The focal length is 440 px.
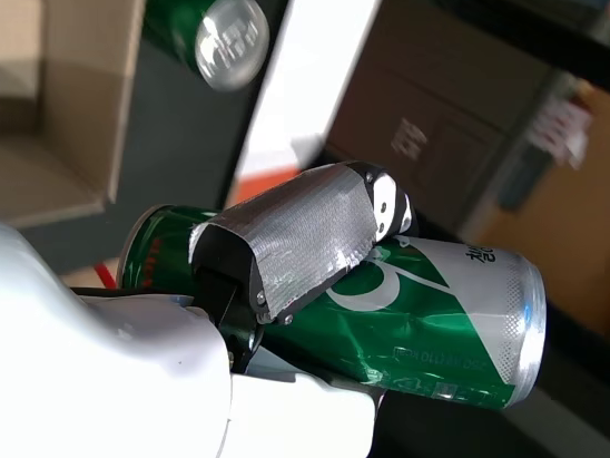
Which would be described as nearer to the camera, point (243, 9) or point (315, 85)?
point (243, 9)

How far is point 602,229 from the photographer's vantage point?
69.30 inches

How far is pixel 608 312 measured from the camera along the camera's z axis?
1827 mm

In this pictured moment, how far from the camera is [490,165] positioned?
64.85 inches

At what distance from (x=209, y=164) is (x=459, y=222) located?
1452 mm

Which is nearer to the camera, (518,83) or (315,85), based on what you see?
(315,85)

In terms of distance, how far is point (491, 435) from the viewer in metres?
2.09

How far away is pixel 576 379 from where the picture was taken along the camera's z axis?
1.90 m

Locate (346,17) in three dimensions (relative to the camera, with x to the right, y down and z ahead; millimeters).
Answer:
(56, -285, 594)

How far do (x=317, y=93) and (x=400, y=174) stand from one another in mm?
1317

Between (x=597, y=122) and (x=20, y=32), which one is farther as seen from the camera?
(x=597, y=122)

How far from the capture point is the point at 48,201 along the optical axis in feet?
0.90

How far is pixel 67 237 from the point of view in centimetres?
41.6

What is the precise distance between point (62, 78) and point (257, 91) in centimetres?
26.6

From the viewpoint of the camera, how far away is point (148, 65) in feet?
1.27

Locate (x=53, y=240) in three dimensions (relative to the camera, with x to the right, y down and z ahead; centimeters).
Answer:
(-22.8, 1.0, 40.5)

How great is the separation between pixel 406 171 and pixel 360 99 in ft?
1.21

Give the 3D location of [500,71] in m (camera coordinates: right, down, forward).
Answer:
(0.694, -0.558, 1.539)

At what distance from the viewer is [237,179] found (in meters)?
0.59

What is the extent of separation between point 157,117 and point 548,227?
6.230 ft

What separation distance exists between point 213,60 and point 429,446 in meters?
2.57

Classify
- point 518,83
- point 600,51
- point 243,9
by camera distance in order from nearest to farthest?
point 243,9 → point 600,51 → point 518,83

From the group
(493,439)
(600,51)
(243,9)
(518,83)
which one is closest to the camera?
(243,9)
